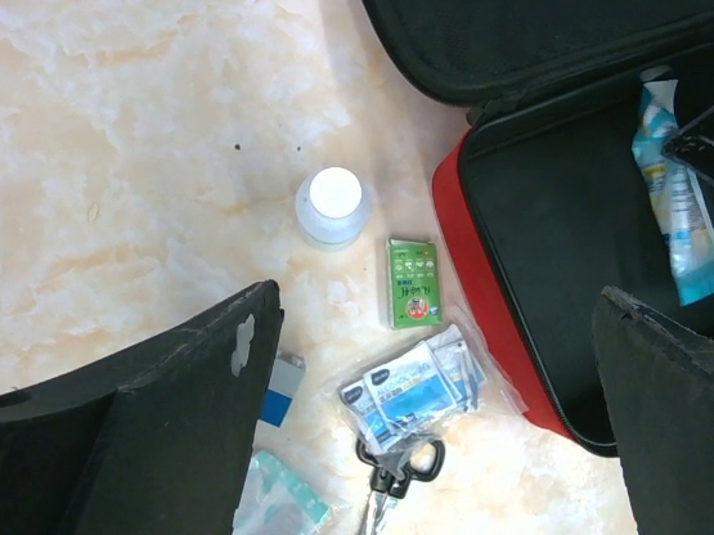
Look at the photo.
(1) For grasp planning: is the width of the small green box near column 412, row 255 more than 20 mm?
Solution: yes
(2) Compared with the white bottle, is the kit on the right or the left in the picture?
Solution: right
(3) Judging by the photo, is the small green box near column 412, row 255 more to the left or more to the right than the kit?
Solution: left
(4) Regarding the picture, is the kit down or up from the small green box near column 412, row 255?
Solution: up
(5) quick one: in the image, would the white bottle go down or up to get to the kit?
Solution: up
